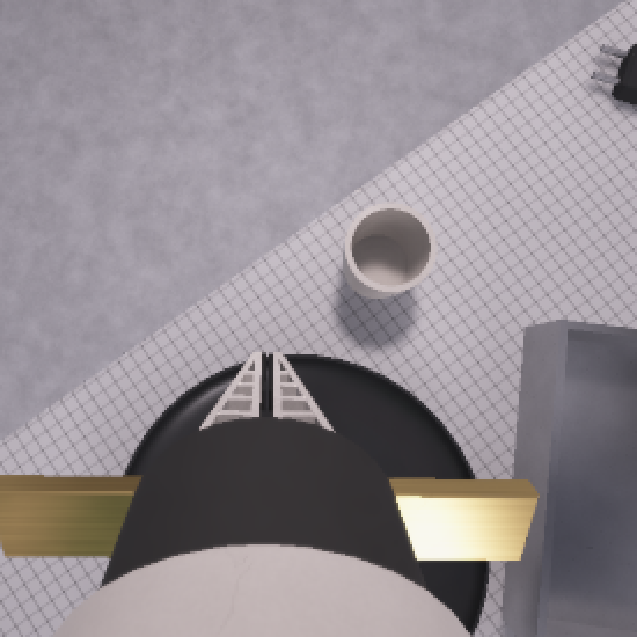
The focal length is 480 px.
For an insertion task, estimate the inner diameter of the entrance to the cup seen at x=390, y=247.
approximately 4.3 cm
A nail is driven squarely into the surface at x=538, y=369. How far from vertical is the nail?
approximately 90 degrees
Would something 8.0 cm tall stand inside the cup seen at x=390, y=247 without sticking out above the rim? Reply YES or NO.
NO
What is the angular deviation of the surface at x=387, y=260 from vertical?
approximately 90 degrees
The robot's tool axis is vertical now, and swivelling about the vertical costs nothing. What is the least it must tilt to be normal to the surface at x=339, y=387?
approximately 26 degrees
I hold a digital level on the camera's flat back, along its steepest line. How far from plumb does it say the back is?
approximately 82 degrees
